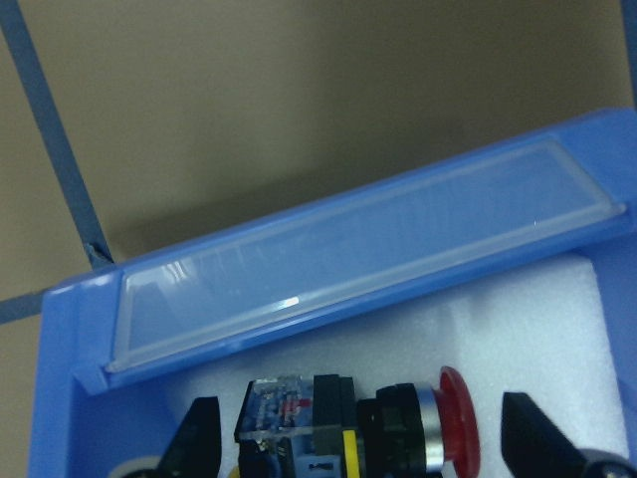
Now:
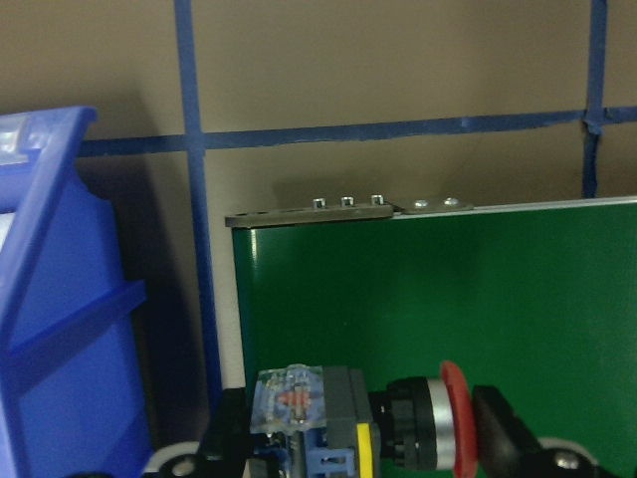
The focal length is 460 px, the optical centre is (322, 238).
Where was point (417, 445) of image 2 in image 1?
moved
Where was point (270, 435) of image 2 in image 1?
moved
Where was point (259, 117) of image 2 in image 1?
out of view
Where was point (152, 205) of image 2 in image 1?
out of view
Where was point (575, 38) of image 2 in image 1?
out of view
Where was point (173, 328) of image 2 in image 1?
out of view
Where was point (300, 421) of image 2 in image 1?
moved
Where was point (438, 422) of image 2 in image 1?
moved
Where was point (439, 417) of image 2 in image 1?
moved
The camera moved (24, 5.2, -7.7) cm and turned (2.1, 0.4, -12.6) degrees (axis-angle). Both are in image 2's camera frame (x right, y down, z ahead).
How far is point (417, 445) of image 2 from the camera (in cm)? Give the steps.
Match in image 1: it moved, so can't triangulate
Depth ~ 14.7 cm
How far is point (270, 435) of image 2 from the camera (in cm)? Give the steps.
Match in image 1: it moved, so can't triangulate
Depth ~ 14.0 cm
